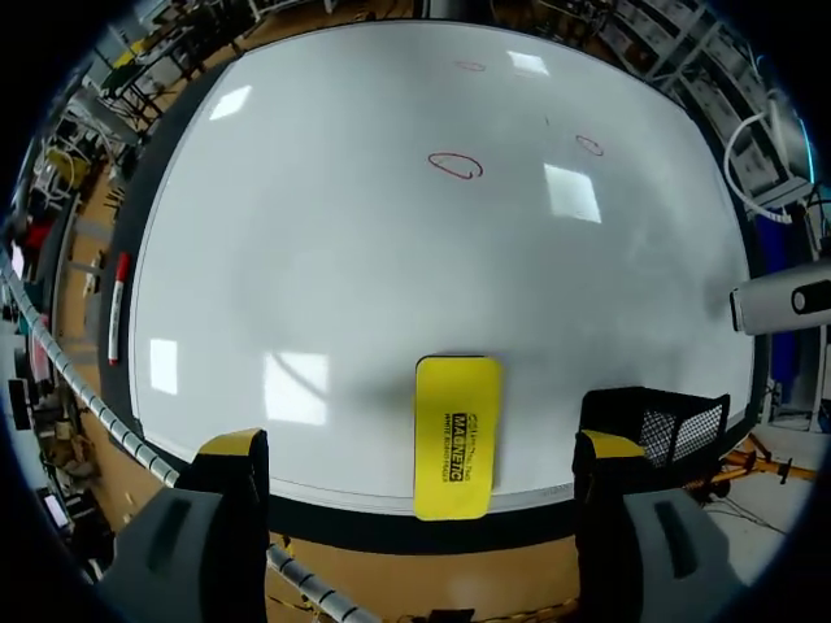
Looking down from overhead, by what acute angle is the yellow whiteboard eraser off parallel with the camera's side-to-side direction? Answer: ~89 deg
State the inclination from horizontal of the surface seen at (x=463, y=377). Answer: ~2 deg
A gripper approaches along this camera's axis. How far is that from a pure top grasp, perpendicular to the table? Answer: ~7 deg
